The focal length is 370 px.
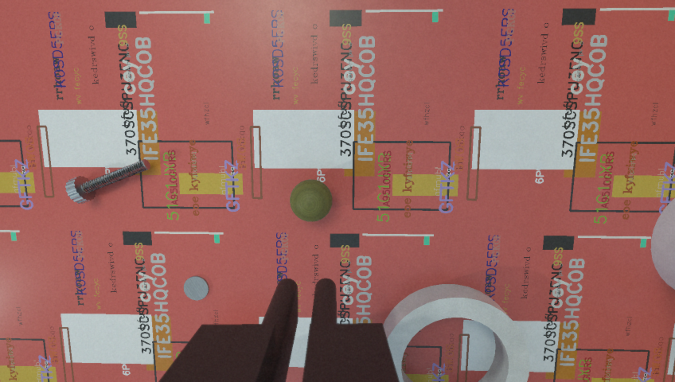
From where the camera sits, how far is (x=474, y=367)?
0.291 meters

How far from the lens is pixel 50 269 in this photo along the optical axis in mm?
290

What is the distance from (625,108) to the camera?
0.260 meters

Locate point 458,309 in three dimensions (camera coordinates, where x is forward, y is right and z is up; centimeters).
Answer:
(26.0, 8.5, -8.2)

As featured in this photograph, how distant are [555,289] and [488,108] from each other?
14.5 centimetres

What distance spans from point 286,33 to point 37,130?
19.7cm

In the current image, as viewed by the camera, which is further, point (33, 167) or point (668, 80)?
point (33, 167)

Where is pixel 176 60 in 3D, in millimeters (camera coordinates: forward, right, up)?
(264, -114, 93)

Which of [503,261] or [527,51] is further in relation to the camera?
[503,261]

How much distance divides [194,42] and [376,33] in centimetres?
12.8

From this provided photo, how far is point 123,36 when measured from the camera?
0.863 feet

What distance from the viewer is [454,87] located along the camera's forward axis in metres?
0.262

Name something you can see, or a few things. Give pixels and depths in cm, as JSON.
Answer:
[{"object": "coin", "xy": [196, 288], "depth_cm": 28.6}, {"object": "bolt", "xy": [87, 187], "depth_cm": 26.6}, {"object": "ball", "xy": [310, 200], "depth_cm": 24.6}]

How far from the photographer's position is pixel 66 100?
0.888ft

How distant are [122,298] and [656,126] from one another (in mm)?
414

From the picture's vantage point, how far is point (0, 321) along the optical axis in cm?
29.7

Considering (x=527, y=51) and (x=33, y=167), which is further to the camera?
(x=33, y=167)

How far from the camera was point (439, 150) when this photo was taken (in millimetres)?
268
